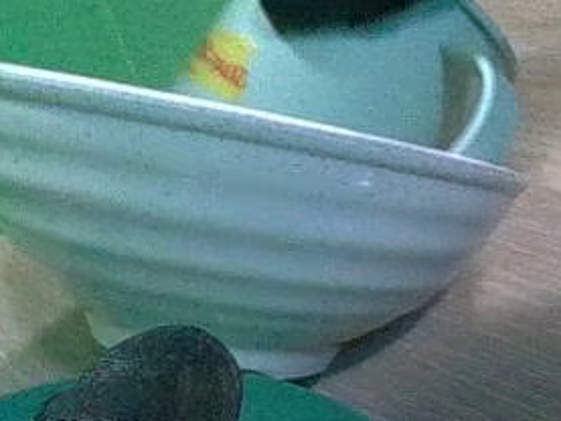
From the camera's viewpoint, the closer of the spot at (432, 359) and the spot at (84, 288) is the spot at (84, 288).
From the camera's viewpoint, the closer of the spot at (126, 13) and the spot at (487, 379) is the spot at (487, 379).
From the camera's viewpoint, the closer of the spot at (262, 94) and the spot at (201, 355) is the spot at (201, 355).
